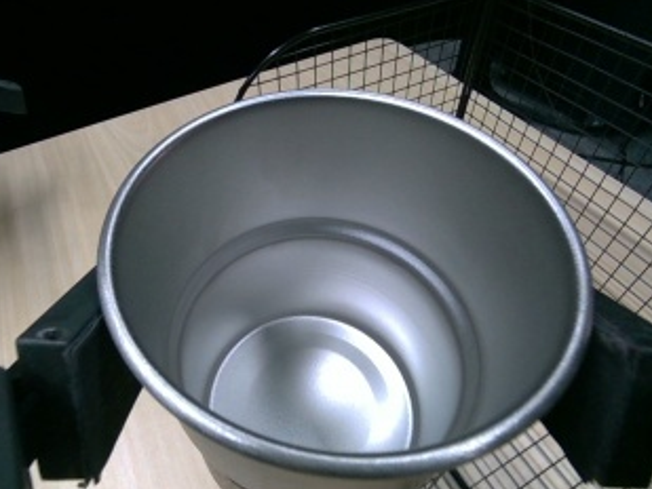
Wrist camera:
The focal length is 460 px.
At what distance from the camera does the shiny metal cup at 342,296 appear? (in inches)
4.6 inches
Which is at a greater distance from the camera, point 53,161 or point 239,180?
Point 53,161
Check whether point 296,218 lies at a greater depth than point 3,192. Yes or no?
No
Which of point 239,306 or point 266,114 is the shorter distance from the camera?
Point 266,114
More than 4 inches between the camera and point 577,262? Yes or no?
No
